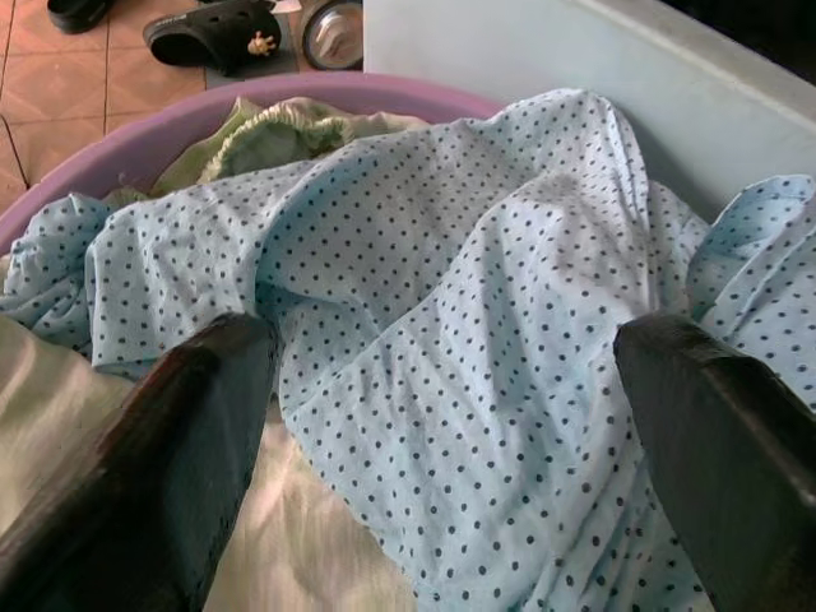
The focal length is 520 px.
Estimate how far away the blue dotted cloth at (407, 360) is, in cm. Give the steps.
Real span ~ 15.1 cm
Edges: (407, 133), (407, 575)
Apparent span = 575 - 133 = 442 px
Depth = focal length * real span / apparent span = 520 * 15.1 / 442 = 17.8 cm
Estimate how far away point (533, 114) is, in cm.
22.4
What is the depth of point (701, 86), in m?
0.210
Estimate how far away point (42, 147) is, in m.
0.923
